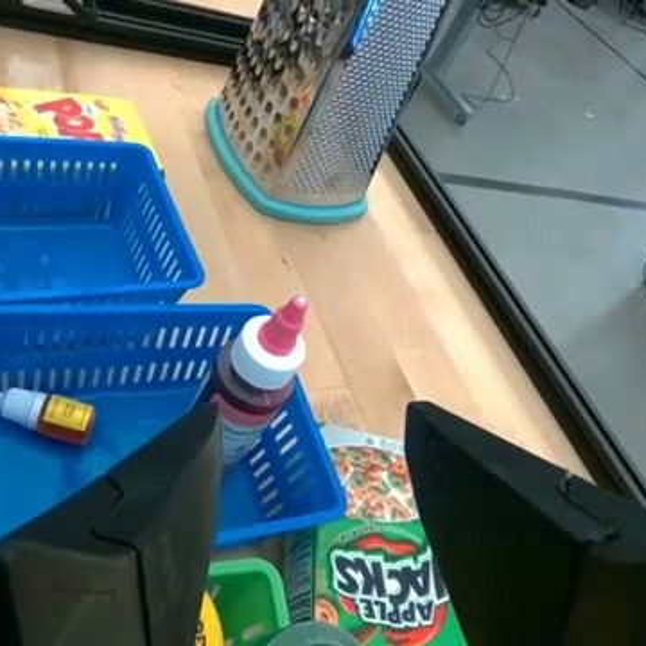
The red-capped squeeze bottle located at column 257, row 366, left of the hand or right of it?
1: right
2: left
2: left
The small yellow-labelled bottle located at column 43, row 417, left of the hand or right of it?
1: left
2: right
1: left
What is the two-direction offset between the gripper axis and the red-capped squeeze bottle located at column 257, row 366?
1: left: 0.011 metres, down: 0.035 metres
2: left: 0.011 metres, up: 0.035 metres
1: left: 0.011 metres, down: 0.035 metres
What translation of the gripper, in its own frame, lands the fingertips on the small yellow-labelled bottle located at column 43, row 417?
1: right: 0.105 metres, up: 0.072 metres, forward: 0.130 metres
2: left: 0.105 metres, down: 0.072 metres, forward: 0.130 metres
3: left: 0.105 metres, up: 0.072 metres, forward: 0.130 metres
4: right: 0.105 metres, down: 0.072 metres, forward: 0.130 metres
2: left: 0.105 metres, down: 0.072 metres, forward: 0.130 metres
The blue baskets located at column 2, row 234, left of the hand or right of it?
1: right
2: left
2: left
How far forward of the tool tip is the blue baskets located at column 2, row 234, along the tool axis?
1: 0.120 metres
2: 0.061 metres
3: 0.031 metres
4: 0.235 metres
4: 0.235 metres
